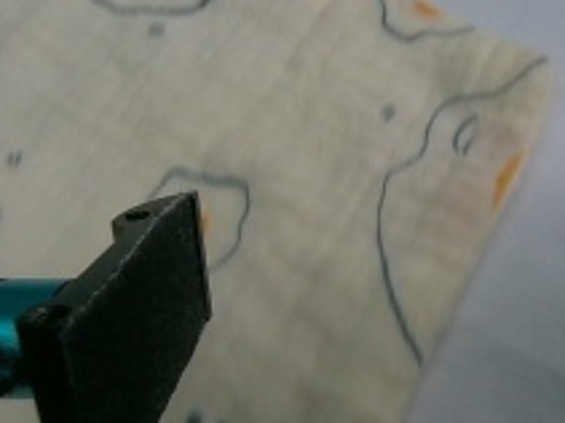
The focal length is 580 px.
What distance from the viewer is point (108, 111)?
154 mm

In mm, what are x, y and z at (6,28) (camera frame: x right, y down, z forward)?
(-75, -51, 174)

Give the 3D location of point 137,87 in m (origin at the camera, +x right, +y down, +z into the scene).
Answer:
(-0.036, -0.032, 0.156)

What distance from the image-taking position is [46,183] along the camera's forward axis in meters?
0.15

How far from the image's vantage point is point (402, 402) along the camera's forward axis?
109mm

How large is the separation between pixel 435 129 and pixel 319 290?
4.7 centimetres

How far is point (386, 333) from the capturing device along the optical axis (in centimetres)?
11.5

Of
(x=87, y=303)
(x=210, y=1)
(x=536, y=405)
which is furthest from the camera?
(x=210, y=1)

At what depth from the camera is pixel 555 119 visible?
128 mm

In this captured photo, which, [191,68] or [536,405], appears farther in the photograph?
[191,68]

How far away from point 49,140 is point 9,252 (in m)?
0.03

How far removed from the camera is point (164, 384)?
89 millimetres

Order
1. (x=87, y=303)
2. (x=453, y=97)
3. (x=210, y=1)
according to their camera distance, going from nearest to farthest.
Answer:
(x=87, y=303) → (x=453, y=97) → (x=210, y=1)

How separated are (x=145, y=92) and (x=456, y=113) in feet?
0.26

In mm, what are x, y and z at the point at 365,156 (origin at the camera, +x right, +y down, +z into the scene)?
(20, -13, 134)

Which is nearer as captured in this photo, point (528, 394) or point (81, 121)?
point (528, 394)

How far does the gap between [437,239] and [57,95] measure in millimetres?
104

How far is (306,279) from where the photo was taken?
0.12 m

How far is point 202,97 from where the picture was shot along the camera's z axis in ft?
0.49

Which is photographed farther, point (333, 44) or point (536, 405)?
point (333, 44)

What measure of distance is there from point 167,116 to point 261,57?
28 mm

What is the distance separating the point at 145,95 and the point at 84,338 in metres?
0.10

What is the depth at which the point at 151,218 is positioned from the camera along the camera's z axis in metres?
0.09
